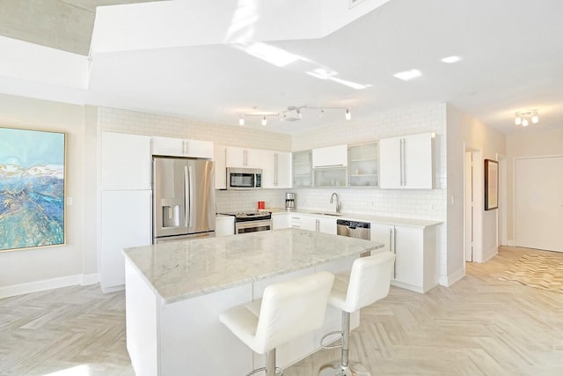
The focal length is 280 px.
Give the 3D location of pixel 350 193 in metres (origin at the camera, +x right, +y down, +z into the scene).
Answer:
(1.32, 0.10, 5.37)

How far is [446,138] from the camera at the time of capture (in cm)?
405

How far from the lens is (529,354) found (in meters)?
2.47

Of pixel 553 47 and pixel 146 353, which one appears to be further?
pixel 553 47

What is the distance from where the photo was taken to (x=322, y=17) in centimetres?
219

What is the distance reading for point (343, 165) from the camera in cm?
511

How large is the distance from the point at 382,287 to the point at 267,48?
212 centimetres

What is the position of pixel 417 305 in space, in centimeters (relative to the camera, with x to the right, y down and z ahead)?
(166, 144, 343)

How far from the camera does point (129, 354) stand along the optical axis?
93.5 inches

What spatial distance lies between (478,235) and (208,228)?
4.96m

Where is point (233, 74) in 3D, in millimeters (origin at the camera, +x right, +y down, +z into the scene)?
(-507, -1199, 2967)

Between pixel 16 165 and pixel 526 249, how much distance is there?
9470 millimetres

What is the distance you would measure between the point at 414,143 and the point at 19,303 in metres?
5.65

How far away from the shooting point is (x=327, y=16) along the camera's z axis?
2156 mm

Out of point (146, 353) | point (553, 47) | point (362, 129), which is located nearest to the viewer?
point (146, 353)

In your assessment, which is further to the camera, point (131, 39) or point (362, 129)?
point (362, 129)

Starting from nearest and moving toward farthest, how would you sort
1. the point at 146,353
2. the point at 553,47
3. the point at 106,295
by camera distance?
1. the point at 146,353
2. the point at 553,47
3. the point at 106,295

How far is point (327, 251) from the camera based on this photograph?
228cm

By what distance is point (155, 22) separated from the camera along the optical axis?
2.38 metres

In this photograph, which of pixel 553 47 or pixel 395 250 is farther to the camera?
pixel 395 250

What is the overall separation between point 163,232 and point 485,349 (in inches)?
157

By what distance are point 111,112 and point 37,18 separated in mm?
1323

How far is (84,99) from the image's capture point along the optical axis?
392cm
